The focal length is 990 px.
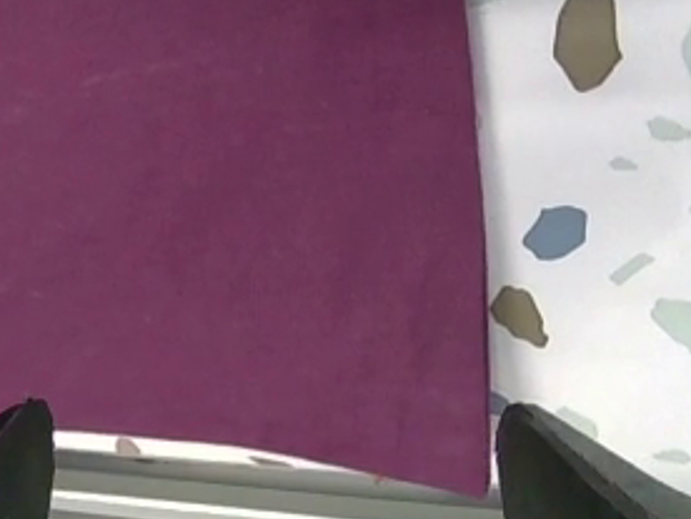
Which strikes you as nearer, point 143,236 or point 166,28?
point 166,28

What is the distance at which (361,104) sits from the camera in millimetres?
206

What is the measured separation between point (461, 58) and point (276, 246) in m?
0.066

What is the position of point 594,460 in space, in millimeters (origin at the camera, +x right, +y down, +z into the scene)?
(28, 23, 114)

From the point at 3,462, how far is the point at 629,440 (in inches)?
6.97

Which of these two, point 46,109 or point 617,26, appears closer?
point 617,26

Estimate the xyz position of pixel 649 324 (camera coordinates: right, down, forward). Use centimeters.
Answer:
(6.9, 1.5, 22.8)

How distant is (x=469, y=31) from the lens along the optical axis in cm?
19.3

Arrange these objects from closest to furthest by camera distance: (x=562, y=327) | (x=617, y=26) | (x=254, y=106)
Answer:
1. (x=617, y=26)
2. (x=254, y=106)
3. (x=562, y=327)

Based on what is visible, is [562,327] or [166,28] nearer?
[166,28]

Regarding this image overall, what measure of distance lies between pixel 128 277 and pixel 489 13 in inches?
4.53

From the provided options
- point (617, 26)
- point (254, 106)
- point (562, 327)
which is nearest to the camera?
point (617, 26)

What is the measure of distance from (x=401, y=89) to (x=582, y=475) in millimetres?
110

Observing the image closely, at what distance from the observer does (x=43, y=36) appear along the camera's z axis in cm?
21.2

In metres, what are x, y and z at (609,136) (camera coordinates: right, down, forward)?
(0.052, -0.024, 0.201)

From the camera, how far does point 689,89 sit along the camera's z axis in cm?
19.1

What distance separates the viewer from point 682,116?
7.68 inches

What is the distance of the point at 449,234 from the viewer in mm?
221

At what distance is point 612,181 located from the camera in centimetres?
20.7

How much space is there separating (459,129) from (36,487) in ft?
0.371

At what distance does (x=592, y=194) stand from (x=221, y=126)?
0.080m

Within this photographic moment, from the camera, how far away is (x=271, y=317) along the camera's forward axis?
0.248m

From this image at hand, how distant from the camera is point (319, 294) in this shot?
0.240 m
